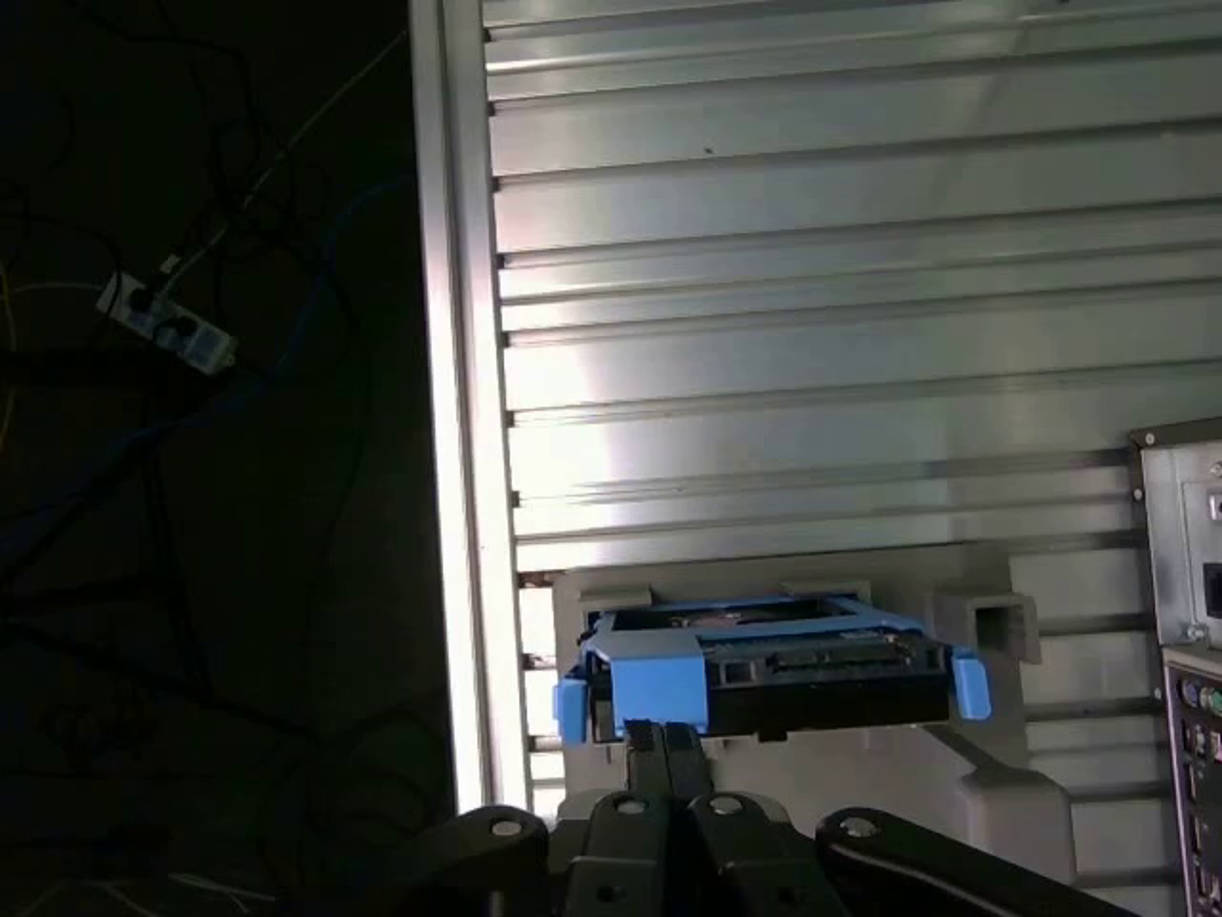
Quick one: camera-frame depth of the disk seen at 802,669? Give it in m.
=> 0.211
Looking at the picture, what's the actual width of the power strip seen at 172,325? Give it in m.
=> 0.076
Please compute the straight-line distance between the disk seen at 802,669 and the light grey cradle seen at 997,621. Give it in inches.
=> 6.7
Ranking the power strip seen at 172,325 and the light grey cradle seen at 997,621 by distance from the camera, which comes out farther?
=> power strip
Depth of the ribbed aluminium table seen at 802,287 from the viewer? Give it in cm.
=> 37.0
